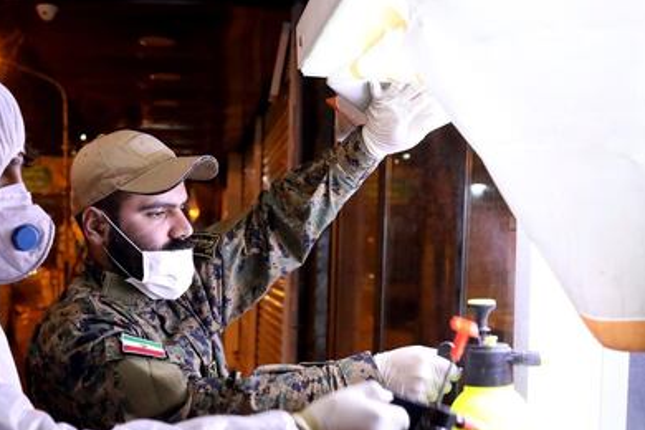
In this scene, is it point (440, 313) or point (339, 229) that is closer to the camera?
point (440, 313)

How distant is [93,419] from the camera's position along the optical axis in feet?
7.51

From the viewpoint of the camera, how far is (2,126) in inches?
68.3

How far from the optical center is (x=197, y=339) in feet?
8.98

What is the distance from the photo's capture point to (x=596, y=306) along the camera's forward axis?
1.40 metres

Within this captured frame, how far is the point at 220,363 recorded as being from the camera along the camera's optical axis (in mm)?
2879

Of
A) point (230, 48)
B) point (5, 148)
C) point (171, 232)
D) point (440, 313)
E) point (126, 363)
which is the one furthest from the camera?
point (230, 48)

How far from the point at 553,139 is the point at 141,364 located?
1.34 metres

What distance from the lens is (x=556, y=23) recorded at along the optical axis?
1424mm

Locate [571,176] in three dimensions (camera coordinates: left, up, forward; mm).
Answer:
(-422, 62, 1429)

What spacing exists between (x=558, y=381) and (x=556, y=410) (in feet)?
0.26

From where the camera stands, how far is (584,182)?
1422 mm

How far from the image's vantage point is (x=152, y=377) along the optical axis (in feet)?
7.34

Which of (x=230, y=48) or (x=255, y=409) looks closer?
(x=255, y=409)

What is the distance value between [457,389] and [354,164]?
84 centimetres

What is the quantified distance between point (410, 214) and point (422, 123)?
5.79 feet

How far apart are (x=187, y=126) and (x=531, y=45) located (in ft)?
39.0

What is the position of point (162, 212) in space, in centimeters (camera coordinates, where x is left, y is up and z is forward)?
(55, 1, 275)

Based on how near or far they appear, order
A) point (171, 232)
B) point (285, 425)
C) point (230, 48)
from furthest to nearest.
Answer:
1. point (230, 48)
2. point (171, 232)
3. point (285, 425)

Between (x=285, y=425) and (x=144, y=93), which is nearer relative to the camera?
(x=285, y=425)

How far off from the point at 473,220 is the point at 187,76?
20.3ft

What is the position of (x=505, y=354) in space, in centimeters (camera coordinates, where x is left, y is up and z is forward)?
(-37, -29, 167)

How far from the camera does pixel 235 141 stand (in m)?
13.5
